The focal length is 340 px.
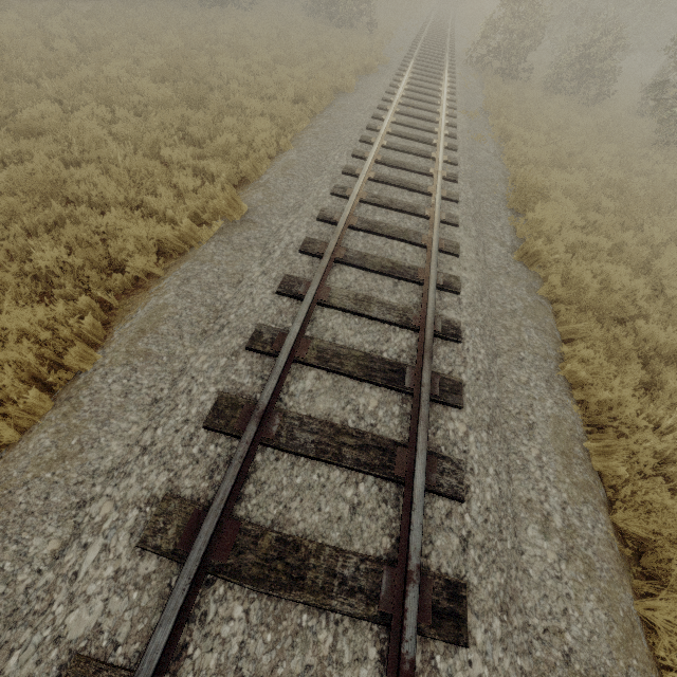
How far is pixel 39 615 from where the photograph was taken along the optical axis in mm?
2266

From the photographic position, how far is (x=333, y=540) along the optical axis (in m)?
2.73

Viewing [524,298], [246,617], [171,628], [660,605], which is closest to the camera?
[171,628]

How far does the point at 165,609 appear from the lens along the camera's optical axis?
2.15 meters

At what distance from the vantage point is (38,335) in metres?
3.81

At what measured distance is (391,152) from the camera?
27.1 ft

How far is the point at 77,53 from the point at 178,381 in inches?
539

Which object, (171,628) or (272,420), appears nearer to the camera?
(171,628)

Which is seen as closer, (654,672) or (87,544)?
(87,544)

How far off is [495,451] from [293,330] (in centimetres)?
251

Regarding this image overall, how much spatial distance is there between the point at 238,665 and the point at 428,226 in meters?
6.23

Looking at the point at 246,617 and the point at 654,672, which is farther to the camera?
the point at 654,672

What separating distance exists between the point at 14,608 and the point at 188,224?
481 centimetres

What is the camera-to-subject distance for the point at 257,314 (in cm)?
420

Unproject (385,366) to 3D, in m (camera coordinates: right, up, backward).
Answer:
(0.54, -0.32, -3.90)

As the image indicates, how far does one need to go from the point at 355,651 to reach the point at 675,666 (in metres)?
3.00

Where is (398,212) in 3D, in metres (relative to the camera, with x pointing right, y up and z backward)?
(1.13, 2.39, -6.39)

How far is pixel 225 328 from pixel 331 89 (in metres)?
11.6

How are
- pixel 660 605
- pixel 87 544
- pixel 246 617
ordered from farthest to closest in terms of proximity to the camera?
pixel 660 605 → pixel 87 544 → pixel 246 617

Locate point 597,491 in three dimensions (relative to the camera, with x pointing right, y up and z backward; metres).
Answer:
(2.75, -1.63, -3.61)

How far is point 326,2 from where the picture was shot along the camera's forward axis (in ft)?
68.1

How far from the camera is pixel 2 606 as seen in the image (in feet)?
7.63

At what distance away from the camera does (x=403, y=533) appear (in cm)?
278
